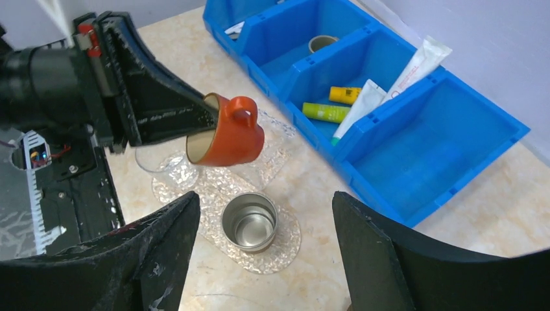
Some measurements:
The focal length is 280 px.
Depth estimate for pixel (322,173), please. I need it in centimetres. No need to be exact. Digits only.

50

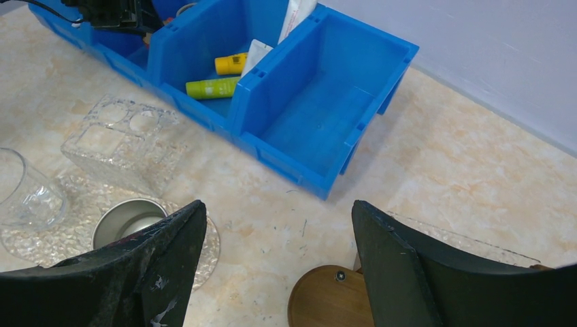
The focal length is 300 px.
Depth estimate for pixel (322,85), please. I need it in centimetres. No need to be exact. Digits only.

51

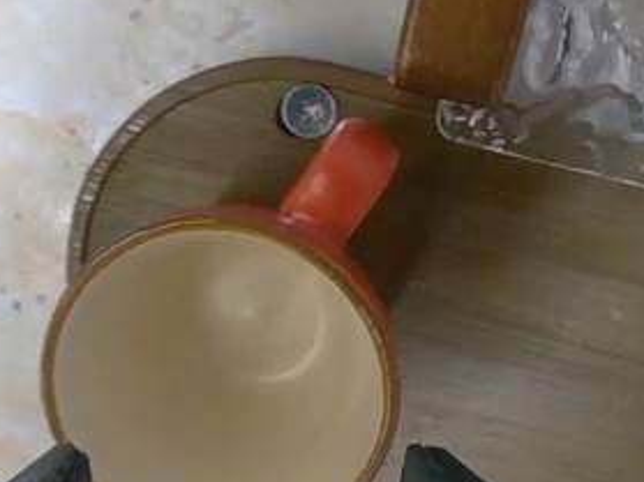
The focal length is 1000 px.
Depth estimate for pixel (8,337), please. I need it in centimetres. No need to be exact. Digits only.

27

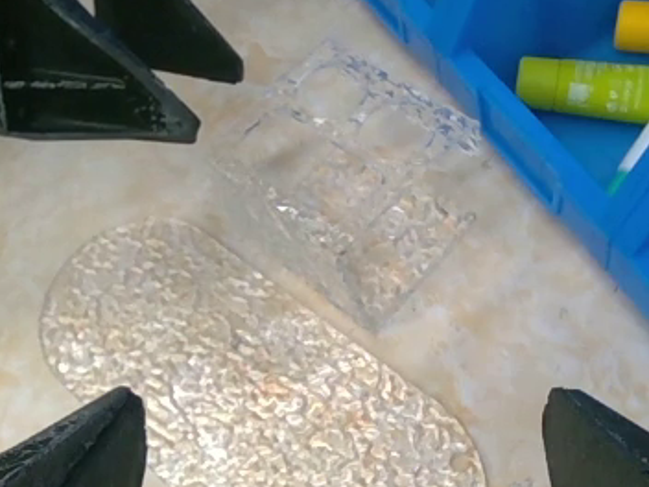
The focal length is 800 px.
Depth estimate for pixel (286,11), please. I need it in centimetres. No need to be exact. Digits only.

57

